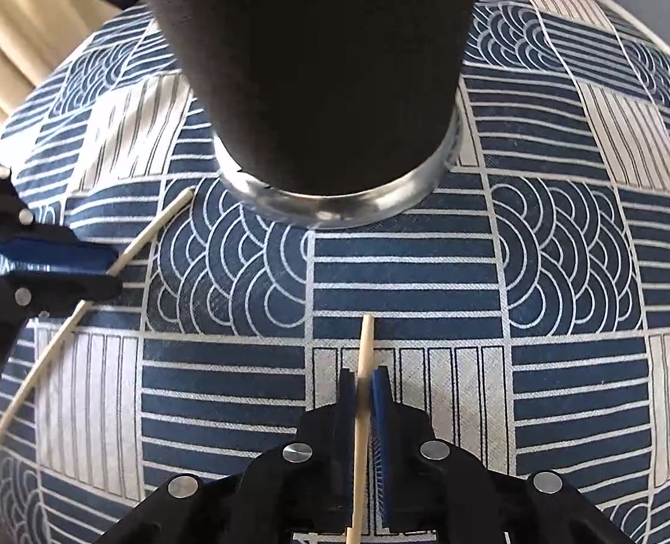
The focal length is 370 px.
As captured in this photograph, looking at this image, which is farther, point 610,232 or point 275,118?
point 610,232

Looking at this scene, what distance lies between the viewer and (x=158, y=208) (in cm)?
15.8

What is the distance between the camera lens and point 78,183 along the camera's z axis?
0.558ft

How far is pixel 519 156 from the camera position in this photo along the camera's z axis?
5.91 inches

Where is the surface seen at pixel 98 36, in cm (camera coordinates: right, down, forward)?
(-21.2, -21.1, 22.7)

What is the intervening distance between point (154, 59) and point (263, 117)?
17.3 cm

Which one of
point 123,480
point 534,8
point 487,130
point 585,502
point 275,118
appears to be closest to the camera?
point 585,502

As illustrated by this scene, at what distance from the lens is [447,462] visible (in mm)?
71

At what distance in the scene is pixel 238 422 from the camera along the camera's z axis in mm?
126

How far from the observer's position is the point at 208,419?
128mm

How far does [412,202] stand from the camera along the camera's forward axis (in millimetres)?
146

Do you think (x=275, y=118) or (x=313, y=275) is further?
(x=313, y=275)

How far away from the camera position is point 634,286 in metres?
0.13

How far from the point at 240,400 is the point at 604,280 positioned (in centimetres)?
15.8

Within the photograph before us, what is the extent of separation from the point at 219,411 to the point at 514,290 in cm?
12.3

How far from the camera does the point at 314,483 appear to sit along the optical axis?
2.85 inches

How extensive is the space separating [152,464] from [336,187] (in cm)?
13.3

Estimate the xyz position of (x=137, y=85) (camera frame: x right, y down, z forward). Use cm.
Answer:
(-12.1, -11.4, 18.0)

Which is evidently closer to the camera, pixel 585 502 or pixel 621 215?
pixel 585 502

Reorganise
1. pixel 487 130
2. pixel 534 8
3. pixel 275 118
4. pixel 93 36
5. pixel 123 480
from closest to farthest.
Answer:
pixel 275 118
pixel 123 480
pixel 487 130
pixel 534 8
pixel 93 36

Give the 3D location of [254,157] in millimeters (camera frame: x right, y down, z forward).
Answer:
(-29, -41, 126)

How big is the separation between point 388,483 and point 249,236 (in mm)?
110

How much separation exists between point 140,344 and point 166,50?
7.57 inches
